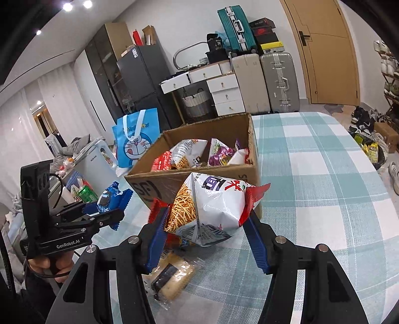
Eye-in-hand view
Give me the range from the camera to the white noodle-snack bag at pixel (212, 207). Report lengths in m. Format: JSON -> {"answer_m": 0.10}
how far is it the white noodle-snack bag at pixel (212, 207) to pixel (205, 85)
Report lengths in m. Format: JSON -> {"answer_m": 2.37}
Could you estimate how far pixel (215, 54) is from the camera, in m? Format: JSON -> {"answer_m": 1.54}
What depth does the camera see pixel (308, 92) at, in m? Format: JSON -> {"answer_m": 1.74}
